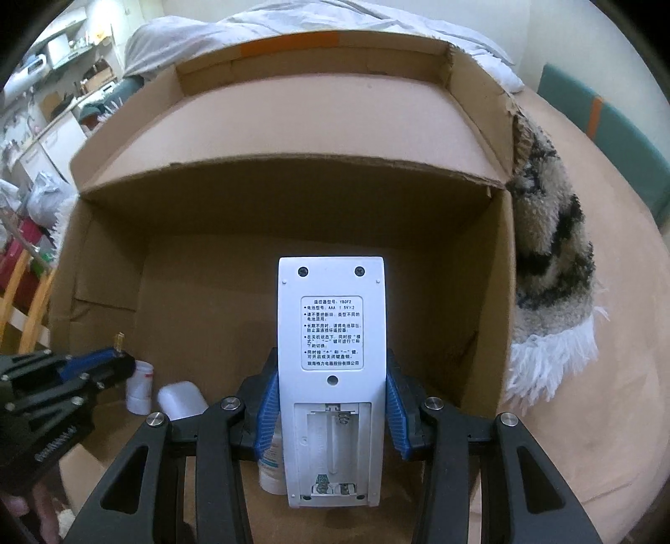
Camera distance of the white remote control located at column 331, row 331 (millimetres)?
100 millimetres
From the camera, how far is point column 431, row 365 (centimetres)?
16.3 centimetres
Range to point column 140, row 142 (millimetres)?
130 millimetres
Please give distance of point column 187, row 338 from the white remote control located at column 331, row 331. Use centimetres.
15.6 centimetres
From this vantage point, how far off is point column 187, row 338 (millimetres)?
192 millimetres
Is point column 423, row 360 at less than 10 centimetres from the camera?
No
